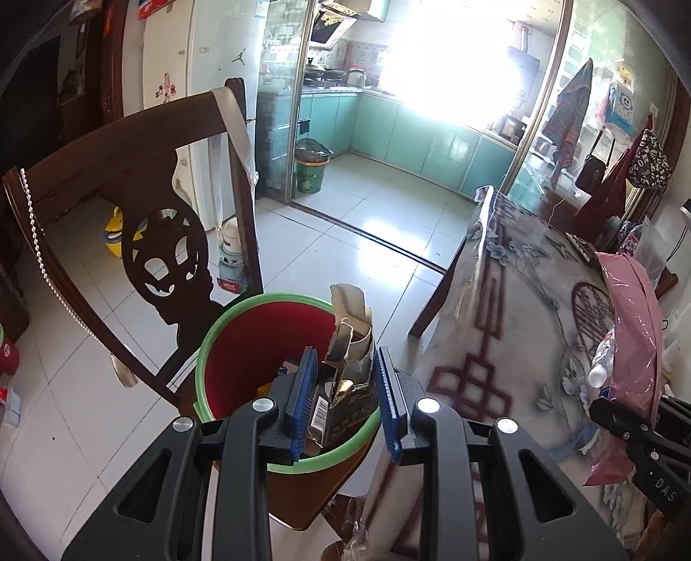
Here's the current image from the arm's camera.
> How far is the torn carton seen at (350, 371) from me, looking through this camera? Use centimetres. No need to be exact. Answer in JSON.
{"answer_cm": 12}
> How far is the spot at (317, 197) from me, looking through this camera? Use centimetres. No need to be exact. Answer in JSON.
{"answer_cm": 187}
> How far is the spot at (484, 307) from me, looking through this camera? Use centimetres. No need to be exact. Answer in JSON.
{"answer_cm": 33}
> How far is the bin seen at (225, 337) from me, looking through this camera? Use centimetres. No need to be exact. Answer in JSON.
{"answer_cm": 34}
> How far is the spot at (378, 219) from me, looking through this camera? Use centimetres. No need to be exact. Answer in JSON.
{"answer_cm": 181}
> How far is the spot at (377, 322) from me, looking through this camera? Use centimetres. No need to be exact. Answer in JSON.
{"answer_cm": 122}
